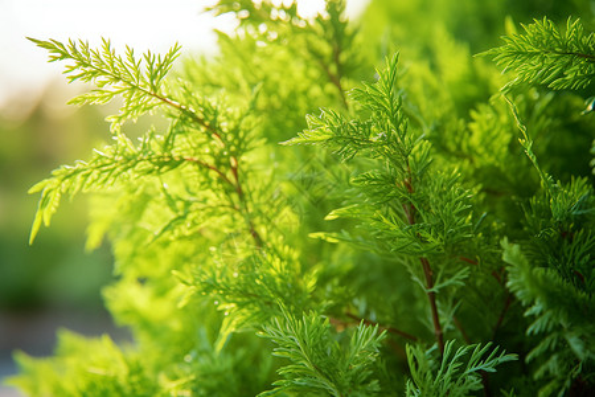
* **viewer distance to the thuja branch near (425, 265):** 25.7 cm
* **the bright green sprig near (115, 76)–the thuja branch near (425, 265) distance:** 14.7 cm
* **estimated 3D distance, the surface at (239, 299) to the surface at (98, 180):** 7.8 cm
